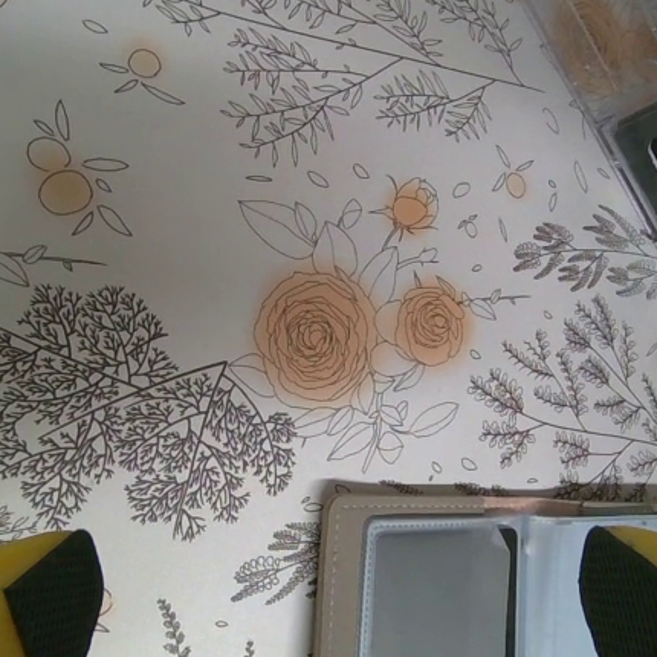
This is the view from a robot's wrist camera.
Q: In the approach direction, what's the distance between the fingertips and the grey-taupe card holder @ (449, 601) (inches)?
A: 2.3
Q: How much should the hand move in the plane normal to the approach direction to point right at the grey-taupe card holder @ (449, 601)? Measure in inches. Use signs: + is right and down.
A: [1.4, 3.1]
